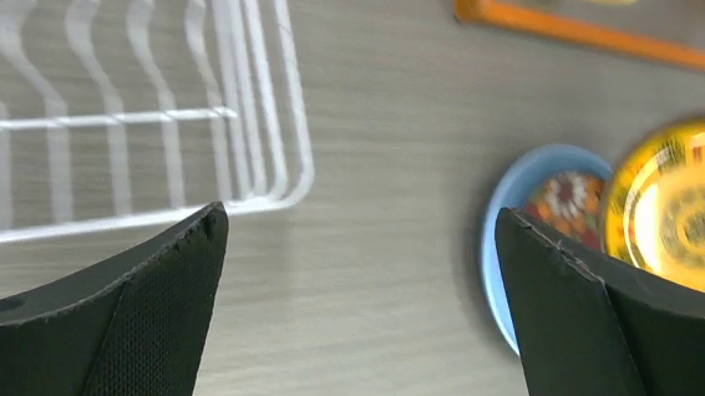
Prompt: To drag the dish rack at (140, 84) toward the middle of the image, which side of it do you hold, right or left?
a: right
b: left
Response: a: right

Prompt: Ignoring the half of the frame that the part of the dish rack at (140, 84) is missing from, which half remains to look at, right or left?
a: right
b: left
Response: b: left

